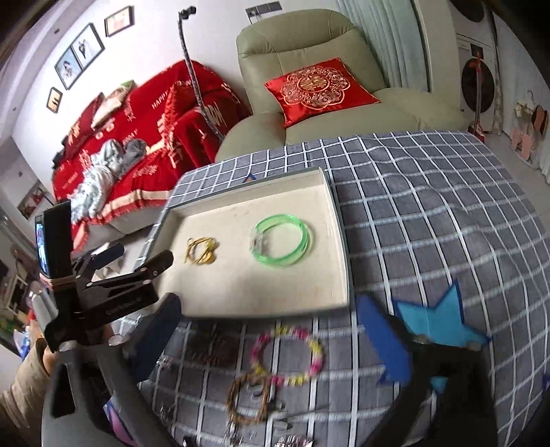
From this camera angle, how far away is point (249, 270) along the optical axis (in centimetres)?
26.2

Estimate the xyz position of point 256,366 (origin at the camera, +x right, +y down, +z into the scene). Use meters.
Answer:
(-0.013, 0.130, 0.180)

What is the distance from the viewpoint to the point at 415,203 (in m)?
0.238

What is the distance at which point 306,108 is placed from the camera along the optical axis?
2.361ft

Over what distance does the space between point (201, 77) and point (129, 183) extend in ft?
2.840

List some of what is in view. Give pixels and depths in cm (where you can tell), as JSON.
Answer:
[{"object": "shallow cream-lined tray", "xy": [340, 251], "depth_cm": 21.7}, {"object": "brown braided bracelet", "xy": [249, 399]}, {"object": "yellow cord bracelet", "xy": [201, 253]}, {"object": "green bangle", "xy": [282, 241]}, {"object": "blue star", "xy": [436, 320], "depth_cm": 14.7}]

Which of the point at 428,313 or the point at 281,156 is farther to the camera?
the point at 281,156

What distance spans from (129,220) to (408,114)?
1.577 metres

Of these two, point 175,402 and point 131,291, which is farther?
point 175,402

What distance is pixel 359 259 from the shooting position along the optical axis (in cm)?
22.3

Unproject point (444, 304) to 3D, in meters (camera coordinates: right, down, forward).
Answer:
(0.180, 0.072, 0.152)

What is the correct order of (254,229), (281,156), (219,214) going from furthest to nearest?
(281,156), (219,214), (254,229)

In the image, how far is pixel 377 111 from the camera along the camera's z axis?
59.8cm

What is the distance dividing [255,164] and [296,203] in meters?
0.173

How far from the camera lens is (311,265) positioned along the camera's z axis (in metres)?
0.238

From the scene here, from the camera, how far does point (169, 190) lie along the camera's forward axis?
0.982 m

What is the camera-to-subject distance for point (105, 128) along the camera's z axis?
1218 mm

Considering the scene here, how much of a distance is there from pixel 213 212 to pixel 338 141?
0.282 metres
